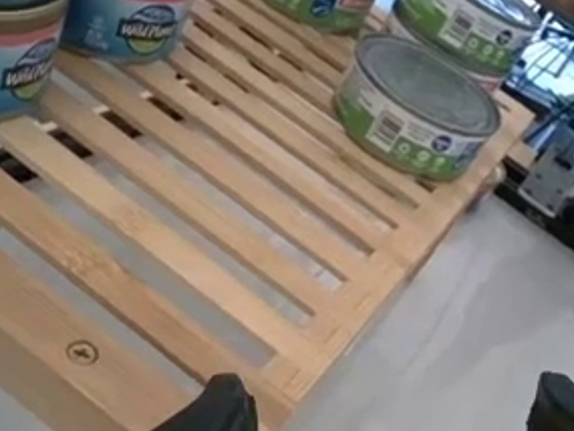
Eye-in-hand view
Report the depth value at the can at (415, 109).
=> Approximately 31.0 centimeters.
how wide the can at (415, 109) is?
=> Just about 7.5 centimeters.
